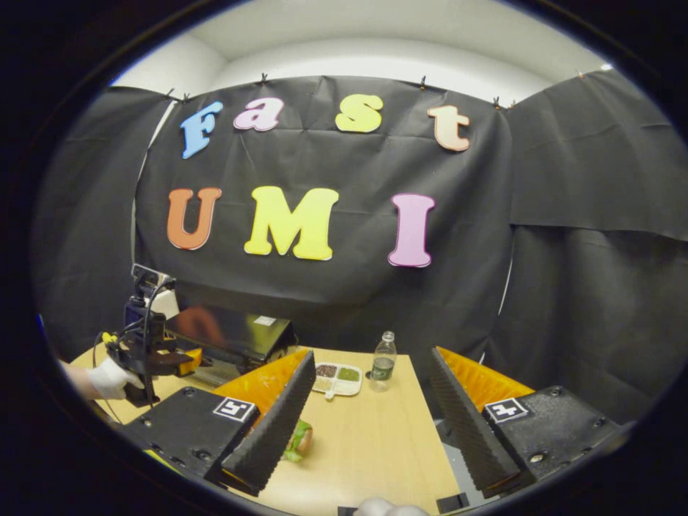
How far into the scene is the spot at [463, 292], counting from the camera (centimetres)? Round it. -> 83
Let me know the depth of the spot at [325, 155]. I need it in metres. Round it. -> 0.84
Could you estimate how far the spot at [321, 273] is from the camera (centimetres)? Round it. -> 87
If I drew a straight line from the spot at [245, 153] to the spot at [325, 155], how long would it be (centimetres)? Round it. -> 36
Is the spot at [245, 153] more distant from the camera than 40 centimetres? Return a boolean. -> true
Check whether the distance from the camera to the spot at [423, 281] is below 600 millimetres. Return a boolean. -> false
